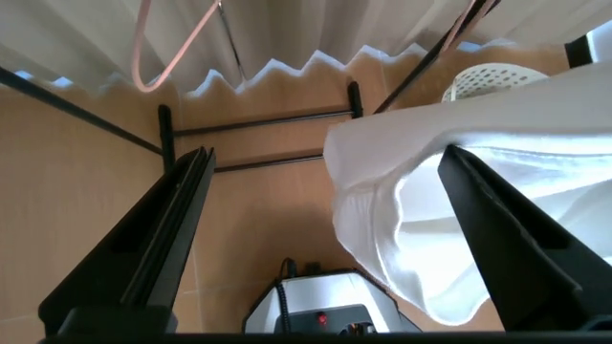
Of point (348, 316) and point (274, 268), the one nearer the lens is point (348, 316).
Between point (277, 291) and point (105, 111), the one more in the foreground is point (277, 291).
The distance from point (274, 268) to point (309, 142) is 0.50m.
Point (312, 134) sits 1.25m from the camera.
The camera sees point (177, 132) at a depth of 1.21m.
